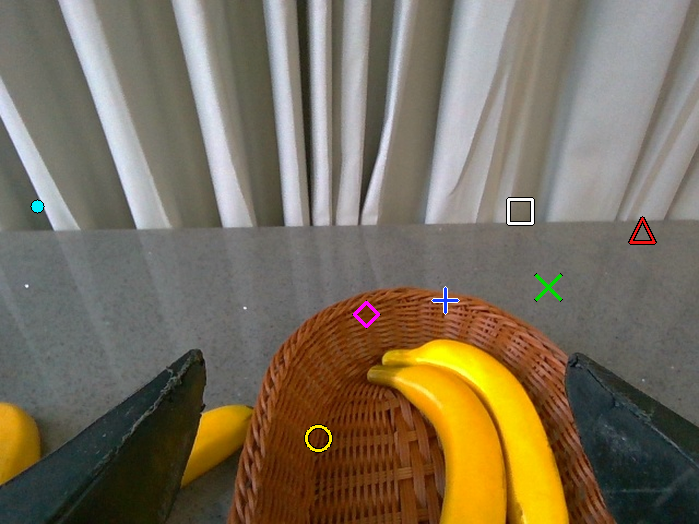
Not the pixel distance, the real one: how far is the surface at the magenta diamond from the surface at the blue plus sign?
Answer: I'd say 7.4 cm.
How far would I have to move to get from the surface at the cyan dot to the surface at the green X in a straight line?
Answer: Close to 76.2 cm.
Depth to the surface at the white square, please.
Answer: Looks like 68.7 cm.
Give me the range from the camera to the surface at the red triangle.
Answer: 66.4 cm or so.
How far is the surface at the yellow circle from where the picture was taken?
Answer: It's 34.3 cm away.
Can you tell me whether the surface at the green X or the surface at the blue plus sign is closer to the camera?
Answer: The surface at the blue plus sign is closest.
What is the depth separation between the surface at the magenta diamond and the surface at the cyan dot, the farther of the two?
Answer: The surface at the cyan dot sits 27.1 cm further back.
